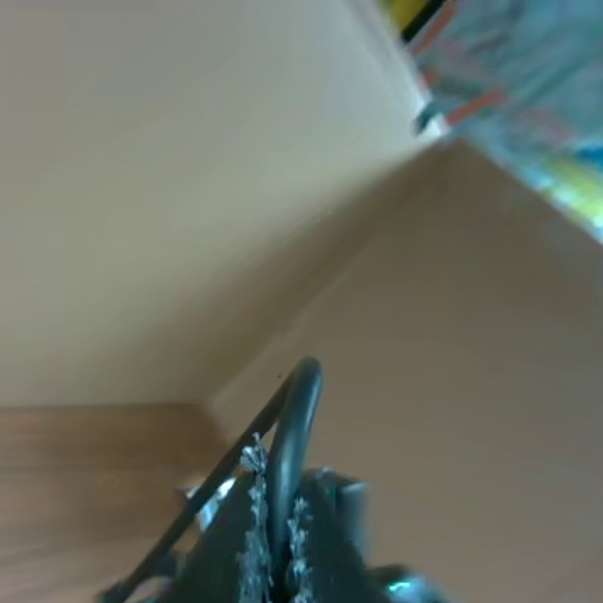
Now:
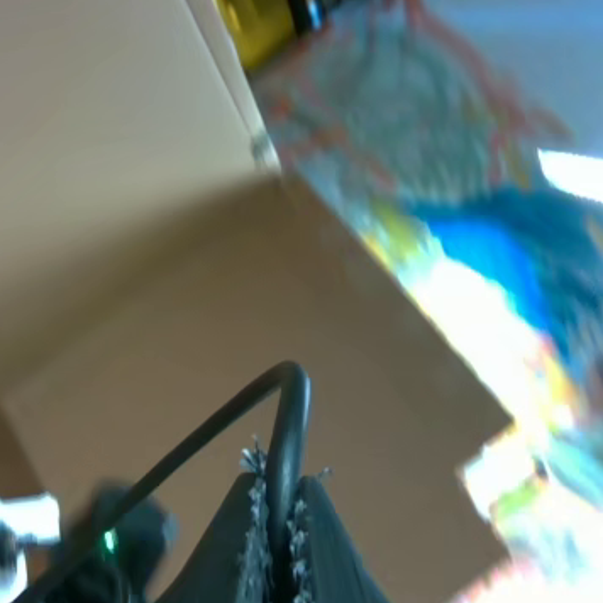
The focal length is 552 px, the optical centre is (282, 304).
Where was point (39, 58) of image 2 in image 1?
[208, 75]
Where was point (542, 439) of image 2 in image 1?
out of view
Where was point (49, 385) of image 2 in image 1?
[247, 385]
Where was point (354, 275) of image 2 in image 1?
[547, 237]
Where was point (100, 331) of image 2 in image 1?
[287, 329]
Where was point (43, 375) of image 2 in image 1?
[240, 376]
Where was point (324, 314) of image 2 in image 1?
[516, 284]
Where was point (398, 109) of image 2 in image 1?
[565, 50]
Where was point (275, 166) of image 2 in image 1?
[441, 137]
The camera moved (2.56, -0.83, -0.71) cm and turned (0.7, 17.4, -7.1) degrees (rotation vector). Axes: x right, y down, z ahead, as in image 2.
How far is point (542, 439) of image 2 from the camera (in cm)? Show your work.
Match in image 1: out of view, so can't triangulate
Estimated depth ≈ 209.6 cm
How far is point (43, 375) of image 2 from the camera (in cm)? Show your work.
Match in image 1: (240, 376)
Lens distortion: small
Without the rotation = (240, 376) rotated by (-0.7, -17.4, 7.1) degrees = (52, 371)
Shift in x = 52 - 43 = 9 px, too small to triangulate
Estimated depth ≈ 111.8 cm
